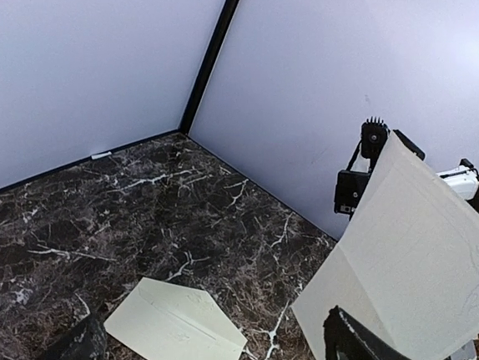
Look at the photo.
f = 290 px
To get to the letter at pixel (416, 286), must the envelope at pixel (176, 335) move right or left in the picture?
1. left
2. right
2
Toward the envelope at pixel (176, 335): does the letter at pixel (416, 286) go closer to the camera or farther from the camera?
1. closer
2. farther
2
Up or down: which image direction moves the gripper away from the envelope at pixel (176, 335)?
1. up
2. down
1
